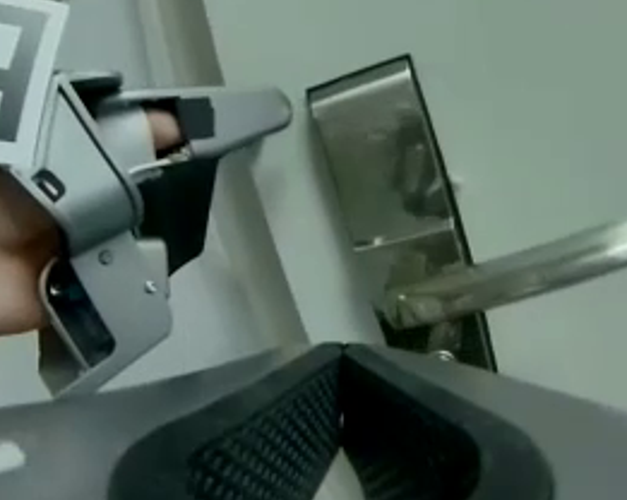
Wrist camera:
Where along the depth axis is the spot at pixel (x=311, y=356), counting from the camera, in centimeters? 10.6 cm
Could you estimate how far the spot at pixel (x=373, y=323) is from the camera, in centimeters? 23.7 cm
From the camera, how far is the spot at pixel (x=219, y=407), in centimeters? 7.6 cm
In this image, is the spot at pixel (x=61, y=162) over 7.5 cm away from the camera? Yes
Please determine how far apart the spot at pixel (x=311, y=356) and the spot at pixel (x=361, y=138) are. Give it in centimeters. 13.8 cm
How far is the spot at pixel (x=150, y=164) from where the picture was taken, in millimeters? 167 mm
